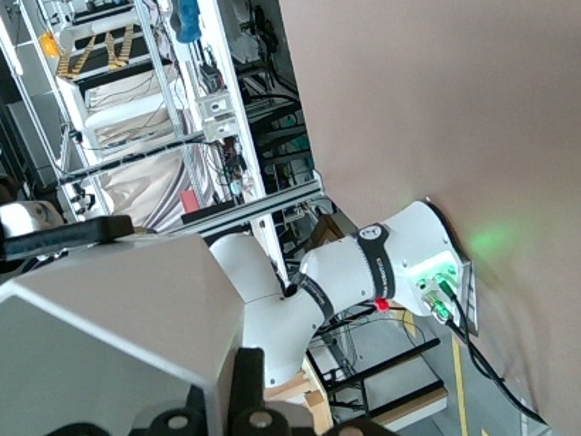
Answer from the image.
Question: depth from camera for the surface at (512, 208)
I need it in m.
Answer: It's roughly 0.750 meters from the lens.

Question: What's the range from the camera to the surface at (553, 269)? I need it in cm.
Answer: About 71.1 centimeters.

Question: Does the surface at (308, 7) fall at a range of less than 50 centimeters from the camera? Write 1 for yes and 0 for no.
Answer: 0

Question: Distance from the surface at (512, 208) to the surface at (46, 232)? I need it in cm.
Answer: About 66.9 centimeters, straight-line.

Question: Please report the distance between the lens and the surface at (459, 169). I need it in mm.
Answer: About 846 millimeters.

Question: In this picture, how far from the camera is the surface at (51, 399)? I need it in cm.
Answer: Roughly 16.4 centimeters from the viewpoint.

